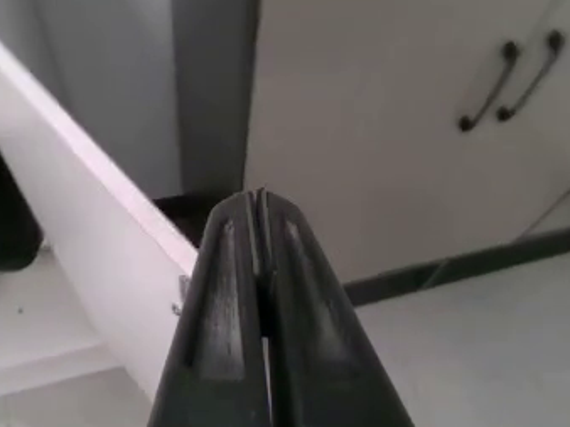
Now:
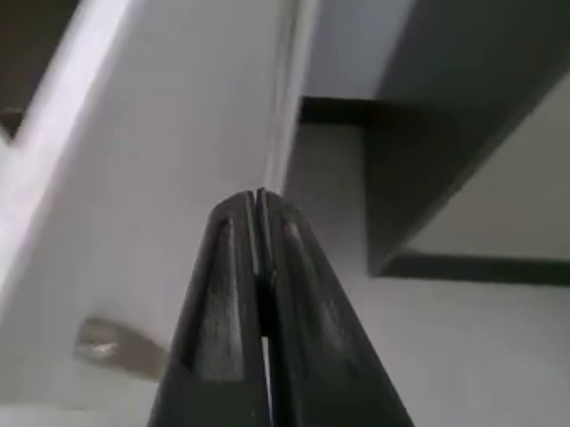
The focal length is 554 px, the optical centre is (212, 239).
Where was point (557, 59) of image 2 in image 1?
[233, 149]
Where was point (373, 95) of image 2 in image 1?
[181, 190]
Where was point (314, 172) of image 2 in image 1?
hidden
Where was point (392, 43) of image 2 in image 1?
[176, 147]
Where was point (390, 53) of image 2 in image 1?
[178, 155]
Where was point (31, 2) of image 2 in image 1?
out of view
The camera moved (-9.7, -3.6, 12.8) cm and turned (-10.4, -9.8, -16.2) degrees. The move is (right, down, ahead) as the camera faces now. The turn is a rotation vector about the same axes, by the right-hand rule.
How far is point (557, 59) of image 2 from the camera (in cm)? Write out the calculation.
Same point in image 1: (233, 149)
Lens distortion: too large to triangulate
Depth ~ 39.4 cm
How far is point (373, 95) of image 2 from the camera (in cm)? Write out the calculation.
Same point in image 1: (181, 190)
Lens distortion: small
With the camera's turn undone = (181, 190) rotated by (10.4, 9.8, 16.2) degrees = (306, 93)
Parallax in x = 306 - 373 = -67 px
Pixels from centre = 306 - 212 = 94 px
Depth = (focal length * move right - pixels from centre * move ahead) / parallax = (554 * (-9.7) - 94 * 12.8) / (-67) = (-5373.8 - 1203.2) / (-67) = -6577 / (-67) = 98.2 cm
